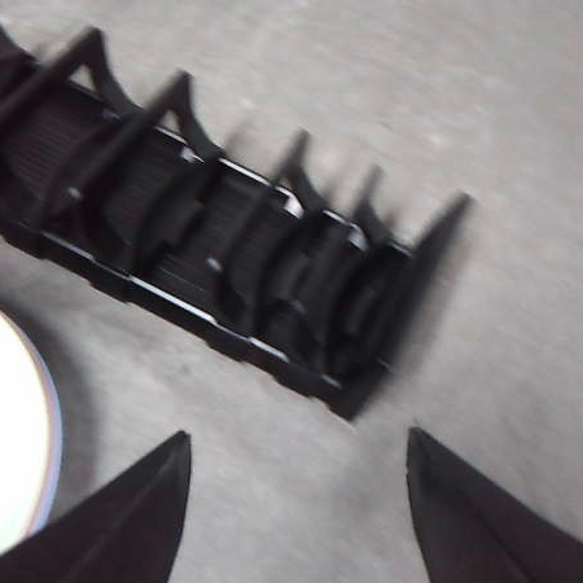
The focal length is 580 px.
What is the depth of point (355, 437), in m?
0.327
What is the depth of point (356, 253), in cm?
35.8
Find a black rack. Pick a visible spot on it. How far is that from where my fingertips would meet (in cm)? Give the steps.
Where the fingertips would meet: at (302, 449), depth ≈ 12.3 cm
Black rack: at (294, 288), depth ≈ 34.7 cm
Ahead = object depth − fingertip depth = 34.7 − 12.3 = 22.4 cm
Right of the fingertips ≈ -0.3 cm
Down from the fingertips ≈ -4.2 cm
Total distance = √(ahead² + right² + down²) = √(22.4² + (-0.3)² + (-4.2)²) = 22.8 cm
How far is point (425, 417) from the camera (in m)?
0.339
